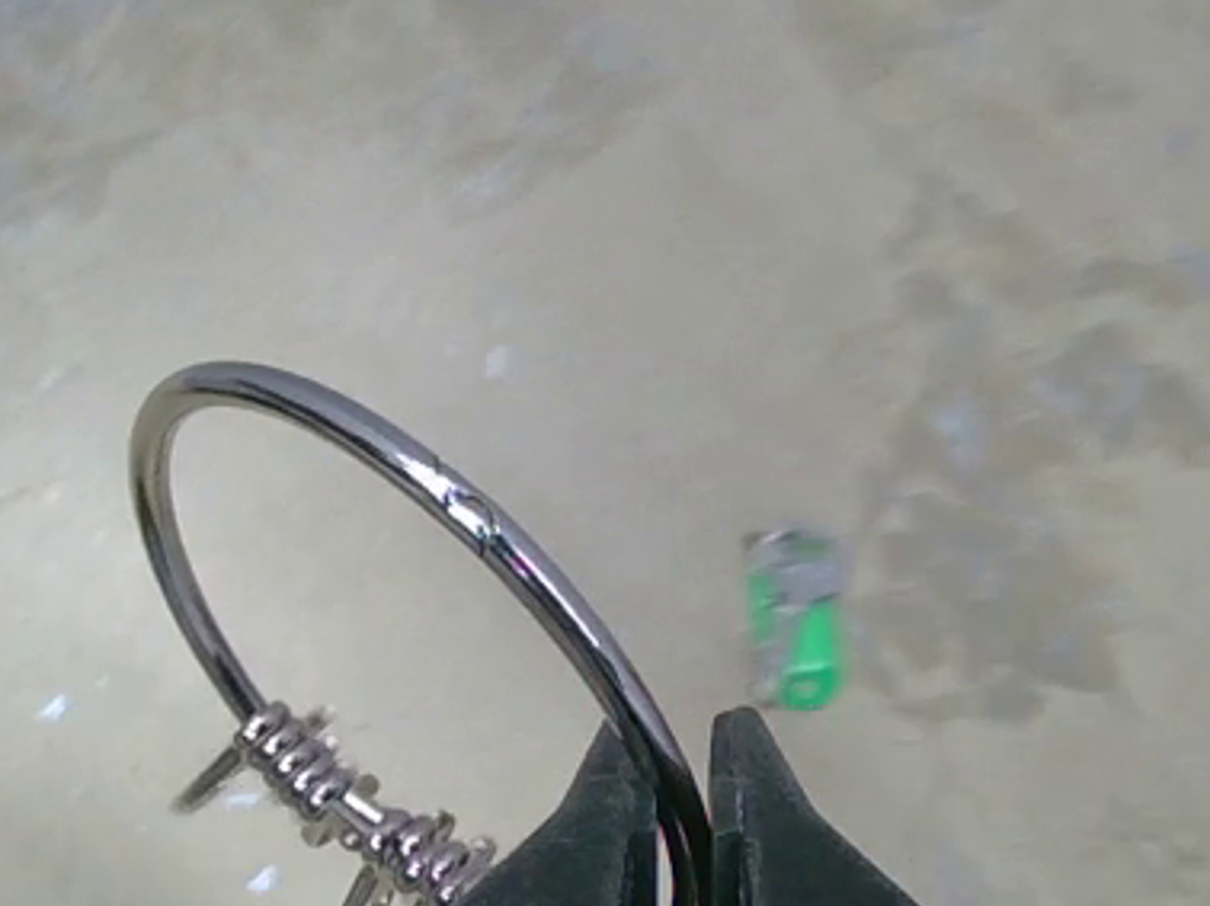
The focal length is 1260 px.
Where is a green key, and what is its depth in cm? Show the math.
Pixel: (795, 613)
Endpoints: (795, 529), (795, 709)
Apparent span = 709 - 529 = 180 px
Real span ≈ 5.2 cm
Distance = focal length · real span / apparent span = 1260 · 5.2 / 180 = 36.4 cm
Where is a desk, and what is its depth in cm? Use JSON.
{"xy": [136, 139], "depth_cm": 36.5}
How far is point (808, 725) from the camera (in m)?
0.357
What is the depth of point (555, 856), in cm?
9.8
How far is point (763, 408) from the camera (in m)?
0.376
